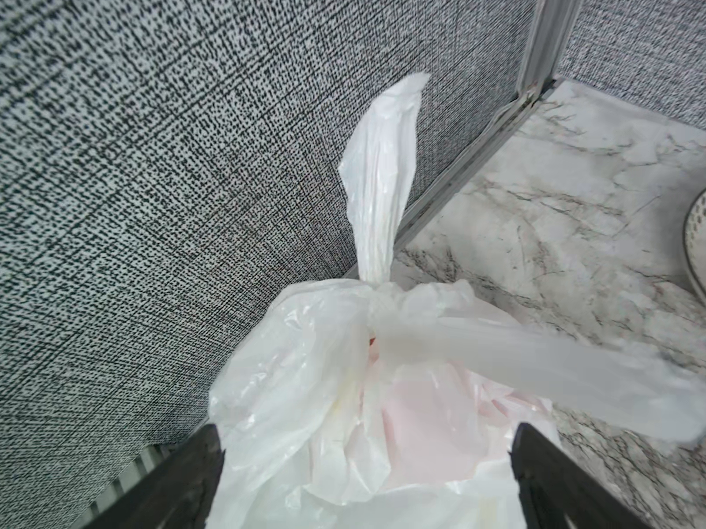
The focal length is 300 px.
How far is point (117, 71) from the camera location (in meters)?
0.155

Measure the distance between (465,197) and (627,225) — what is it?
174 mm

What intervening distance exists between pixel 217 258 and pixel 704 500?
439 millimetres

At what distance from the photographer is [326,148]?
0.931 ft

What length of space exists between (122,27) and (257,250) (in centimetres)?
17.2

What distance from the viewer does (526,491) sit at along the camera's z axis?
0.081 m

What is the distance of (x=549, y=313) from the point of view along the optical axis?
302 mm

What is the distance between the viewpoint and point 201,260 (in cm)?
25.5

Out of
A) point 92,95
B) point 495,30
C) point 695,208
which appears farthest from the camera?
point 495,30

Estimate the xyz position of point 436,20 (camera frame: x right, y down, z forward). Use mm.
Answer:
(82, -225, 293)

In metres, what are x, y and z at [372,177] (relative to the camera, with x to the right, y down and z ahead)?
(0.011, -0.043, 0.159)

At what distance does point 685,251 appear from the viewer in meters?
0.263

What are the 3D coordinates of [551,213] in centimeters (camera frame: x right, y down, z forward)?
(23.6, -5.7, 34.6)

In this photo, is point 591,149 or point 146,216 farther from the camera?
point 591,149

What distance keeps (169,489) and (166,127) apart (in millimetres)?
186

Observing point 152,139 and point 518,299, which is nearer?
point 152,139

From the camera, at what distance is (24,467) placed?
9.89 inches

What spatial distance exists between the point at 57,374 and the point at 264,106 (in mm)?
243

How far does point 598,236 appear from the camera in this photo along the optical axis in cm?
32.3

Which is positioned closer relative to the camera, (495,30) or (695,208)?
(695,208)

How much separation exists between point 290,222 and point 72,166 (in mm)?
162

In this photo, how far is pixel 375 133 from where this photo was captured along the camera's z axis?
15.4cm

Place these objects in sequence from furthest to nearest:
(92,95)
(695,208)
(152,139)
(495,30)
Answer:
(495,30) > (695,208) > (152,139) > (92,95)
